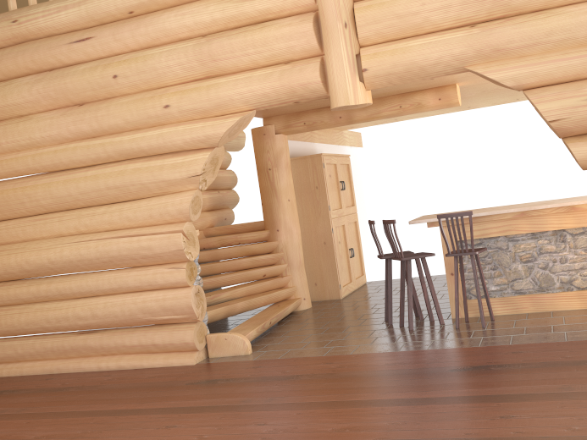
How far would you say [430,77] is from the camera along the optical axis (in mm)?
7670

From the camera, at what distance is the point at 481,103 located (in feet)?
46.8

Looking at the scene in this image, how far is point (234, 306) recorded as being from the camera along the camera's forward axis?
991 cm

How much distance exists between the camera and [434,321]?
9203mm

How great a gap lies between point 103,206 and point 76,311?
4.32 feet

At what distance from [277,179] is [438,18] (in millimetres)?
4665

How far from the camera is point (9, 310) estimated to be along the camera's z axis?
9.38 meters

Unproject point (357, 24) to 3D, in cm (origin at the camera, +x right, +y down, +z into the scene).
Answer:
(66, -201, 772)

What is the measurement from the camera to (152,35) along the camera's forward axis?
854 cm

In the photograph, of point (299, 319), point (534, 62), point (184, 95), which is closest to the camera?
point (534, 62)

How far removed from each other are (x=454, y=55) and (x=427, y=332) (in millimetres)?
3135

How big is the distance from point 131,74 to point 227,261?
12.1 ft

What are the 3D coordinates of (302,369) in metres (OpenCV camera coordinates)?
(0.09, 1.51, 7.59)

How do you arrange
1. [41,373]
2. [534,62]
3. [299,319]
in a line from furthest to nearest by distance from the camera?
[299,319] → [41,373] → [534,62]

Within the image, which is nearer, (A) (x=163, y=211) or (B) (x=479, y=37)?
(B) (x=479, y=37)

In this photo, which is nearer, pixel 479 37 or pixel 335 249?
pixel 479 37

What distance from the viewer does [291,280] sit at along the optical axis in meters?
11.6

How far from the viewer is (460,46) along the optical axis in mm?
7393

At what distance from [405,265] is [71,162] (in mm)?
4220

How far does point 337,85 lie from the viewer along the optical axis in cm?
772

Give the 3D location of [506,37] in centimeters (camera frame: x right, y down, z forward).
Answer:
(205, -175, 725)

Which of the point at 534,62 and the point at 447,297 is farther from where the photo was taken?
the point at 447,297

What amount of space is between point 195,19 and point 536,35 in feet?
11.9
